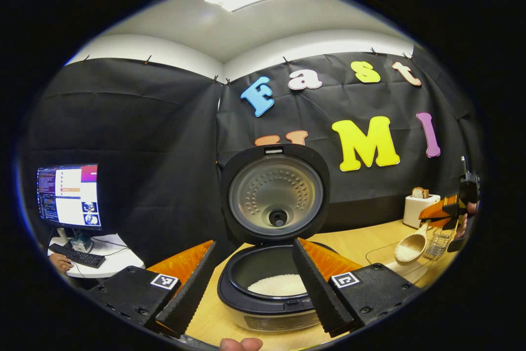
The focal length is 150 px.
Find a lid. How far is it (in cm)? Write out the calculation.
Position in the image: (275, 195)
Edge pixels: (220, 196), (330, 190)
Size in pixels = sqrt((330 - 220)^2 + (196 - 190)^2) = 110 px
Physical size ≈ 22.0 cm
Distance from the camera = focal length * physical size / size in pixels = 150 * 22.0 / 110 = 30.0 cm
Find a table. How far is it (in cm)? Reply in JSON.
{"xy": [366, 241], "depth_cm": 46.4}
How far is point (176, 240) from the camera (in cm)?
73.1
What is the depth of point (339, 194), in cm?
66.8
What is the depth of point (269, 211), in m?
0.322
